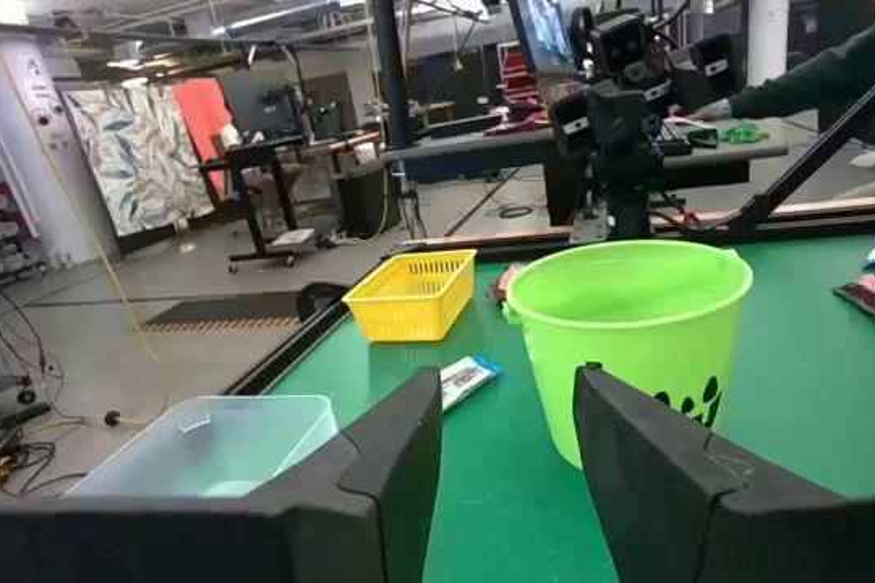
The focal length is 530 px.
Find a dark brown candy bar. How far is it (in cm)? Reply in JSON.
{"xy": [872, 293], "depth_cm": 45.4}
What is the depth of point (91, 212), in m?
5.323
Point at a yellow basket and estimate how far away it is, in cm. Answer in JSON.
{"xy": [409, 300], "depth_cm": 53.2}
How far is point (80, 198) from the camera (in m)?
5.237
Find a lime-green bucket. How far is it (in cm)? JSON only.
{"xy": [627, 305], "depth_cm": 40.1}
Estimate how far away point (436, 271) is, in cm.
66.9
